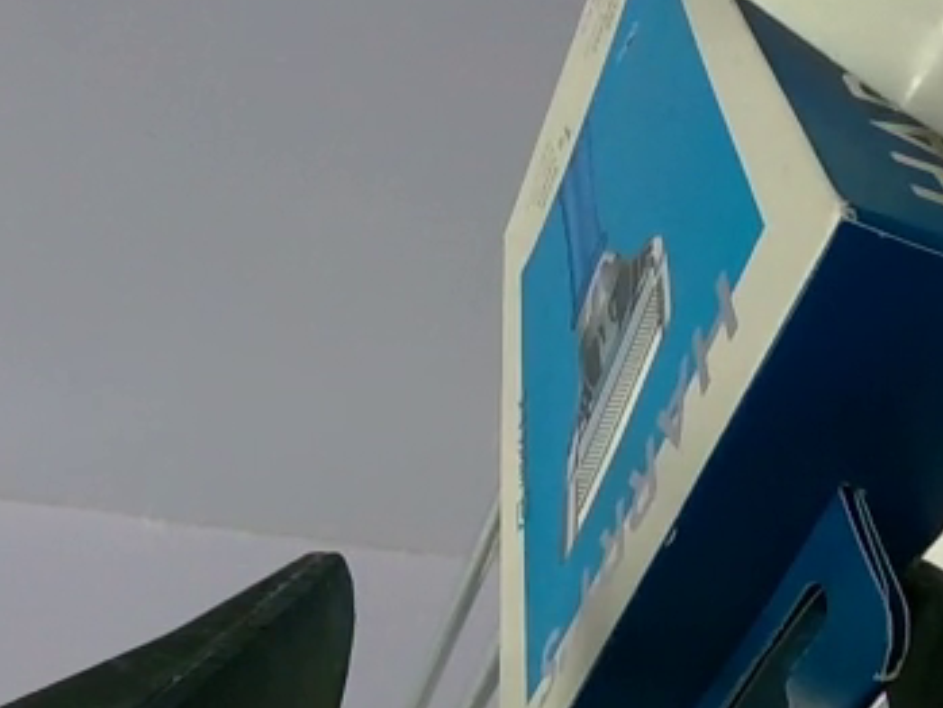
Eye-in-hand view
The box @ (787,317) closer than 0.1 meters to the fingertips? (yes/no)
yes
